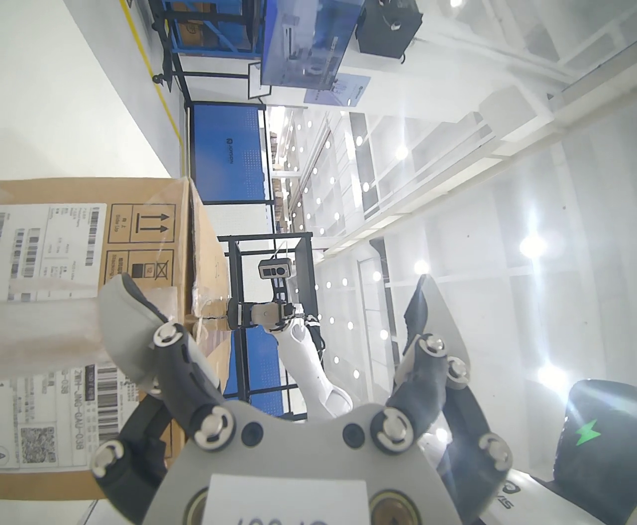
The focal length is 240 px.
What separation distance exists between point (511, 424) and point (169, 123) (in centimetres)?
704.8

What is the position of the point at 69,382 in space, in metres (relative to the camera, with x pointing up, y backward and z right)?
(-0.081, -0.155, -0.165)

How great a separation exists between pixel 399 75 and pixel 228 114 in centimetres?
254.8

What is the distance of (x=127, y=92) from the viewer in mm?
1619

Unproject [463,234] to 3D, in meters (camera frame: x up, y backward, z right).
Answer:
(0.622, -4.510, 3.080)

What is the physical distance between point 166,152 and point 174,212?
2917 millimetres

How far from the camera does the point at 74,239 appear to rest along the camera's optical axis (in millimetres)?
169

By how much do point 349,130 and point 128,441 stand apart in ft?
17.807

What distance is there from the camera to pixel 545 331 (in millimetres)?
3848

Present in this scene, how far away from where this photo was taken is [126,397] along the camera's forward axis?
0.525 ft

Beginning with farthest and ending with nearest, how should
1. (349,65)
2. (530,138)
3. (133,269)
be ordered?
(530,138), (349,65), (133,269)

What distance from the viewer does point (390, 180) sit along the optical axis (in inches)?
187.09

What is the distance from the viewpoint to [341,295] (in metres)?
6.007

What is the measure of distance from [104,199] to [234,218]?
3.282m

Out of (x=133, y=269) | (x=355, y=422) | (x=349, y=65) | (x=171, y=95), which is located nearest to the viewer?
(x=355, y=422)

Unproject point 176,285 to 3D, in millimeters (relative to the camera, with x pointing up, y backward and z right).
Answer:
(-14, -179, -97)

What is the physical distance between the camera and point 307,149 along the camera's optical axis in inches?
188.26

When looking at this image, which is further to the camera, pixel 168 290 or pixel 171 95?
pixel 171 95

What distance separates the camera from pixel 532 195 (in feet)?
13.177

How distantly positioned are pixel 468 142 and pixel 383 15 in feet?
9.583

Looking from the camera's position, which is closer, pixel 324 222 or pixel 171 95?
pixel 171 95

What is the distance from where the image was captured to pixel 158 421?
3.05 inches

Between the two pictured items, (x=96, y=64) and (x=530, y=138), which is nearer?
(x=96, y=64)
